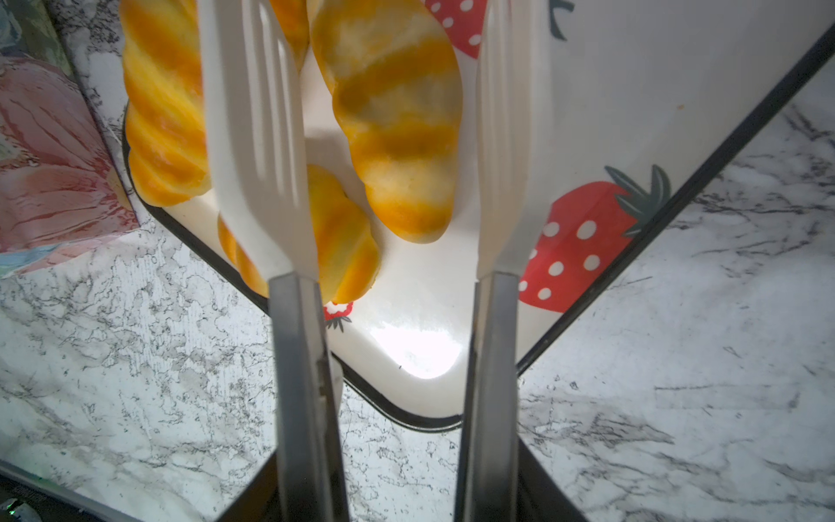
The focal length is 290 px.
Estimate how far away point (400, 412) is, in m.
0.175
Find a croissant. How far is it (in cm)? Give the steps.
Location: (384, 53)
Edges: (343, 130), (461, 89)
Size in the image = sqrt((461 - 343)^2 + (130 - 89)^2) = 125 px
Real size: about 5.4 cm
Distance from the camera = focal length * real size / size in the image = 290 * 5.4 / 125 = 12.5 cm
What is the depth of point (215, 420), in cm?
23.4
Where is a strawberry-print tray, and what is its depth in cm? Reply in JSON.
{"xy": [639, 151], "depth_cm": 13.1}
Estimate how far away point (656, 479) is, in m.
0.162
